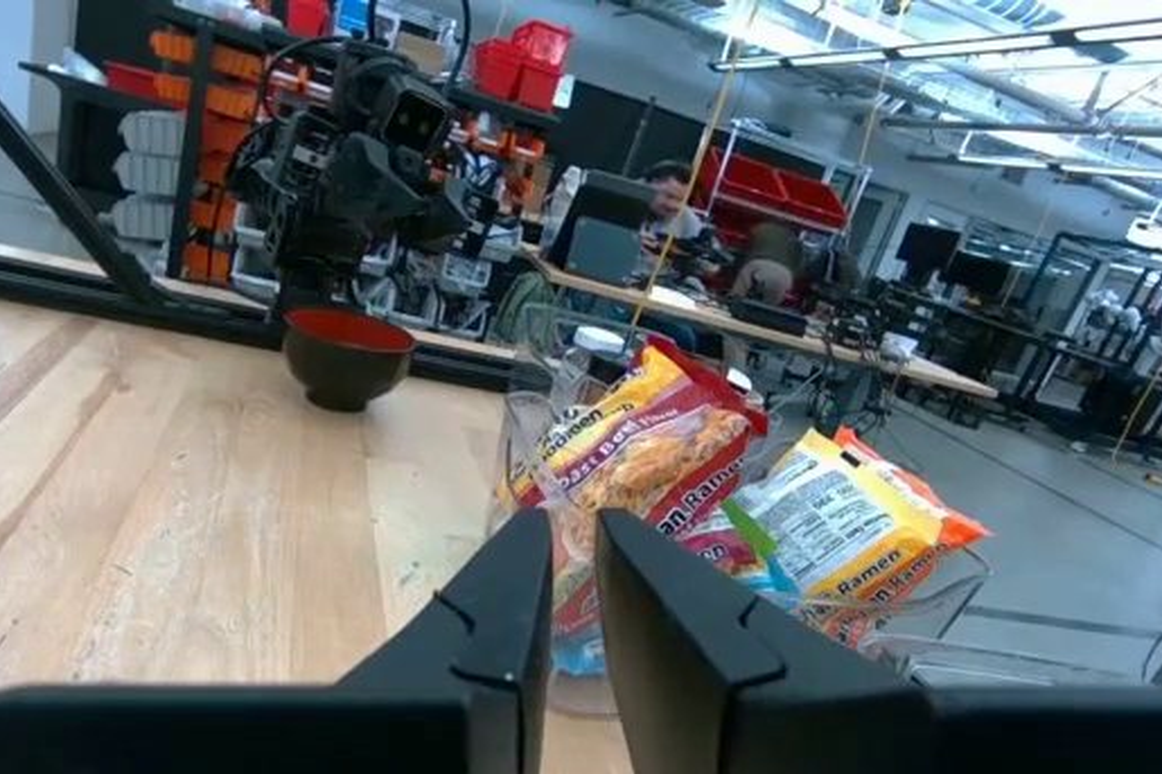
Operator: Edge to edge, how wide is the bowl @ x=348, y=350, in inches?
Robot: Looks like 4 inches.
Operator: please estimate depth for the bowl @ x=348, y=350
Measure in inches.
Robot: It's roughly 23 inches from the lens.
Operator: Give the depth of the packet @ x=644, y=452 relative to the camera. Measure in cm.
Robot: Estimated at 35 centimeters.
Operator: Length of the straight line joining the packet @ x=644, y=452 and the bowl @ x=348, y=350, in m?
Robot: Close to 0.31 meters.
